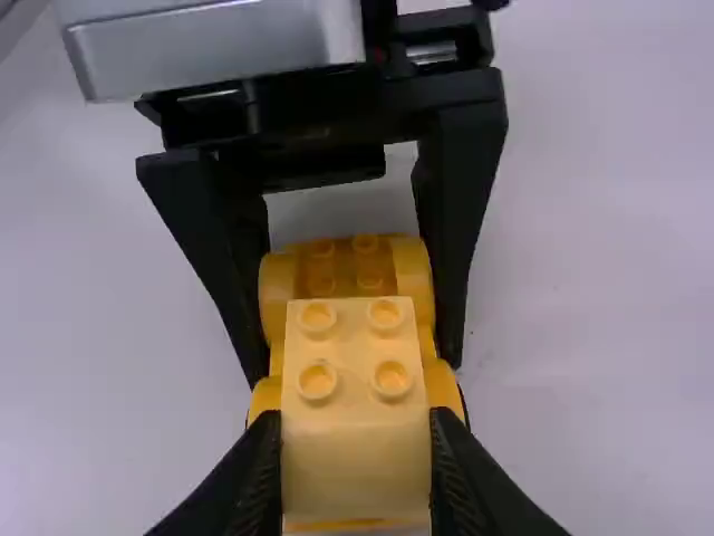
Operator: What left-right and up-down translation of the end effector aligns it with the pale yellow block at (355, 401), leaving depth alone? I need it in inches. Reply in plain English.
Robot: Move 0.1 inches to the left and 0.2 inches up.
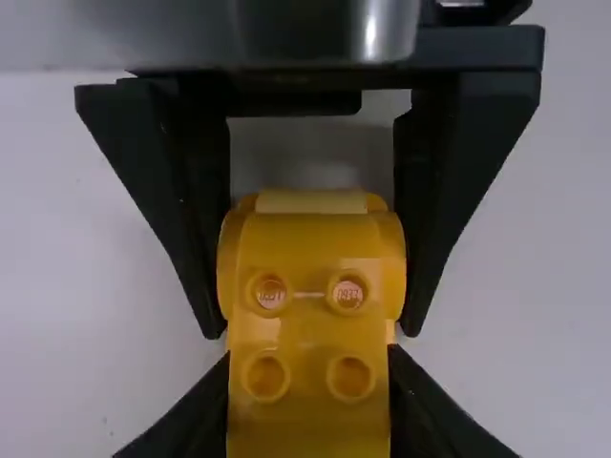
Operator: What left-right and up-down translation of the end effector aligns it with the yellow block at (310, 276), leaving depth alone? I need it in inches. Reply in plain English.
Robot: Move 0.0 inches to the left and 1.1 inches up.
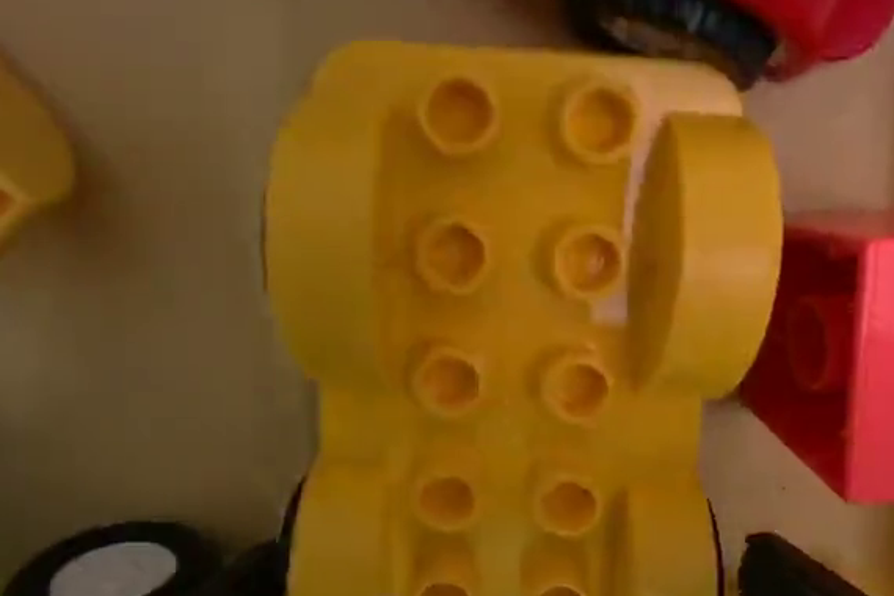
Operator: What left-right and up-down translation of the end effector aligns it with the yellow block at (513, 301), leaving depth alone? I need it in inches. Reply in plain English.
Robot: Move 0.0 inches to the left and 1.8 inches up.
